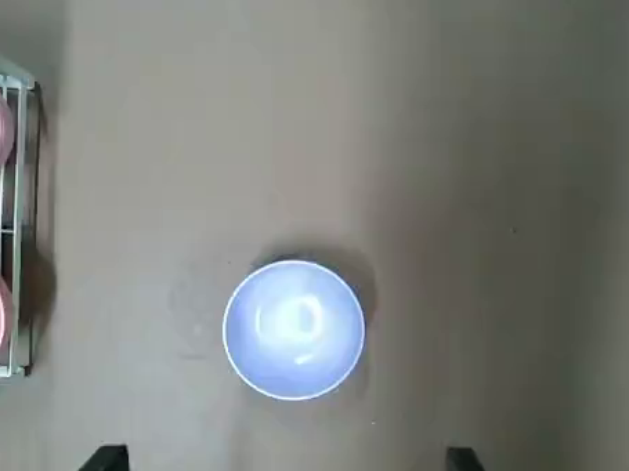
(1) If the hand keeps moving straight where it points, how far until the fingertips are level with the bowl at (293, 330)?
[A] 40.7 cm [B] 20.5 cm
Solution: A
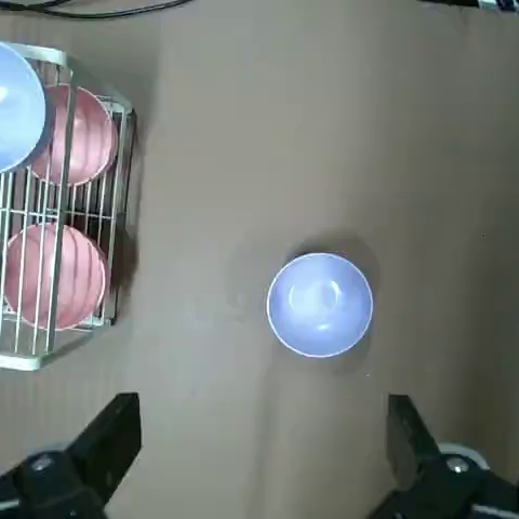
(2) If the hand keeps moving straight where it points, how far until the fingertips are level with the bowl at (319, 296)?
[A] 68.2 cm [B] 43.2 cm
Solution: B
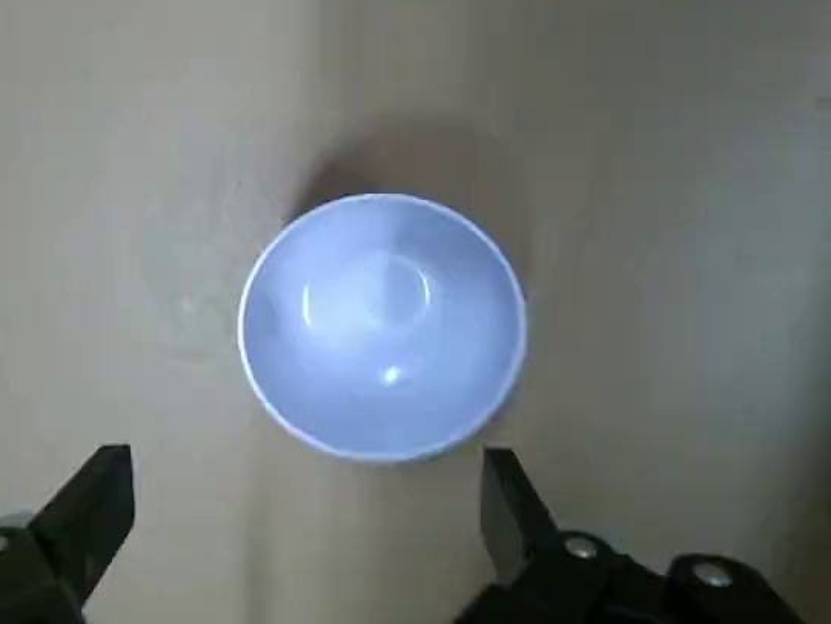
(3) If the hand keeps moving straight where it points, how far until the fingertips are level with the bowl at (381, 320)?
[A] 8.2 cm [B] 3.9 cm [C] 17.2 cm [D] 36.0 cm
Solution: C
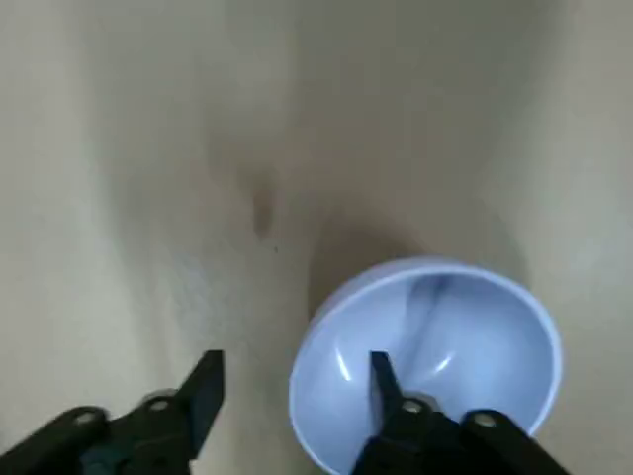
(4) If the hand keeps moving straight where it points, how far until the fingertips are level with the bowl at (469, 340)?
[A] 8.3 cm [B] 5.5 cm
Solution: A
